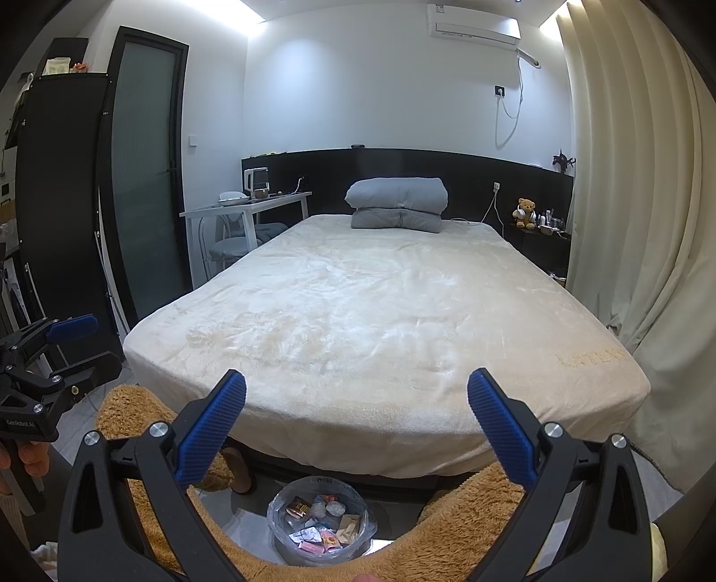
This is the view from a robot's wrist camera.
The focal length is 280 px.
(1) So how far away from us is point (385, 144) in this picture?
Solution: 6.7 feet
(2) I'm trying to figure out if point (302, 132) or point (138, 220) is closer to the camera. Which?
Solution: Point (138, 220)
(3) Estimate how far from the lens point (427, 226) is.
Solution: 5.8 feet
(4) Tell me which of point (466, 446) and point (143, 409) sits nearer to the lens.
Solution: Point (143, 409)
(5) Range to point (399, 157)?
Solution: 6.6 feet
